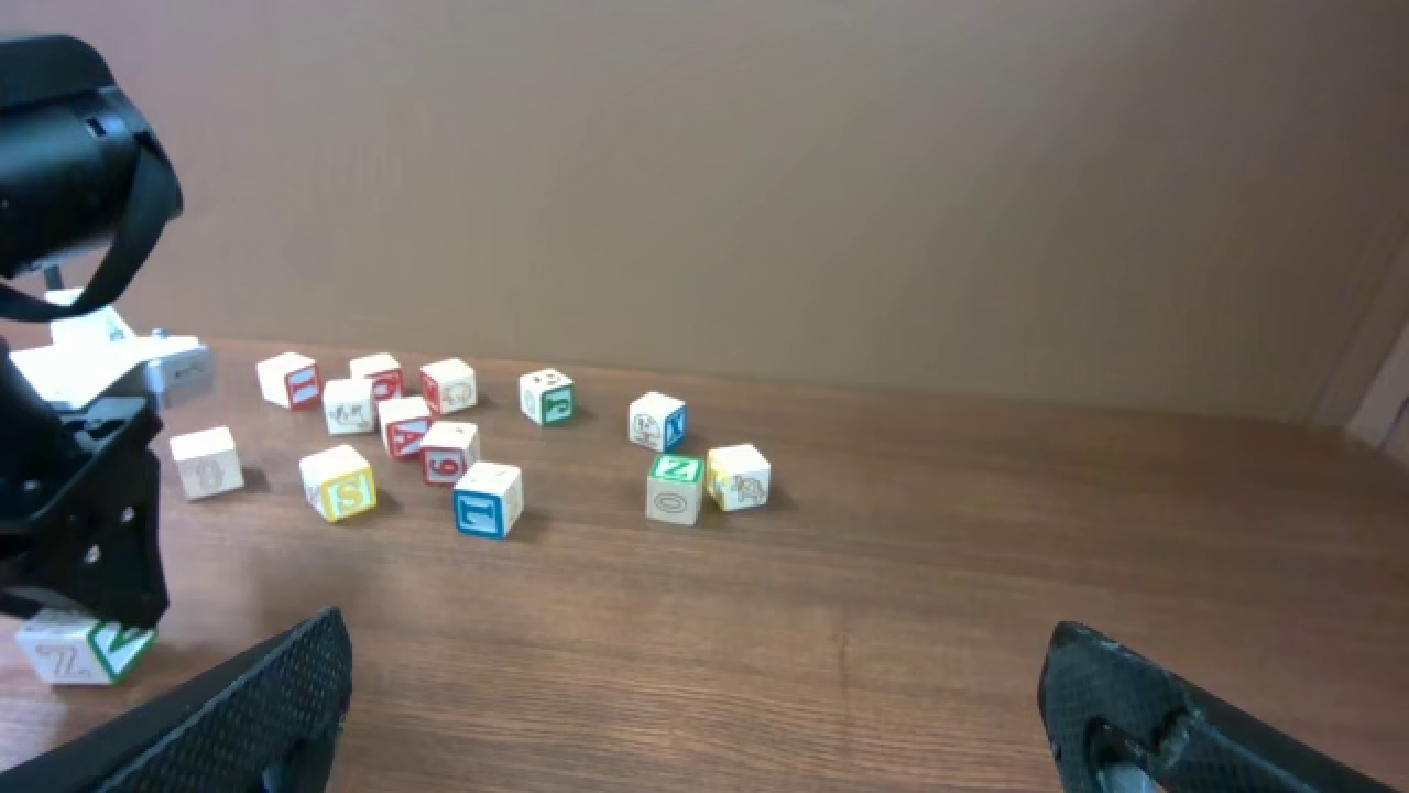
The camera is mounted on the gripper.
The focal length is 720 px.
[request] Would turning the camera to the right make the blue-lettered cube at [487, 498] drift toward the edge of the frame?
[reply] yes
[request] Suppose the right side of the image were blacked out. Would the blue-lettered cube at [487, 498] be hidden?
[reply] no
